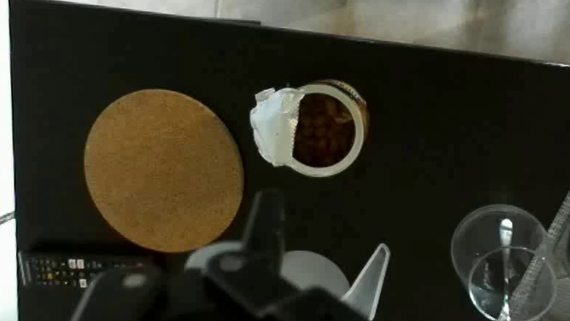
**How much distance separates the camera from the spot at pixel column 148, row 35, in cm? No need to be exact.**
57 cm

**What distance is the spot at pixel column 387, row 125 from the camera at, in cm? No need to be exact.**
53 cm

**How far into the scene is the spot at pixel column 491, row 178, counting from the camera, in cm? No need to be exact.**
52 cm

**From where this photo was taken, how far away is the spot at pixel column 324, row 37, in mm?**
526 mm

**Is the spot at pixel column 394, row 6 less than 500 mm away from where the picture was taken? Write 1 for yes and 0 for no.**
0

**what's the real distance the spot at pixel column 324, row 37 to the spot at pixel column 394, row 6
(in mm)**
717 mm

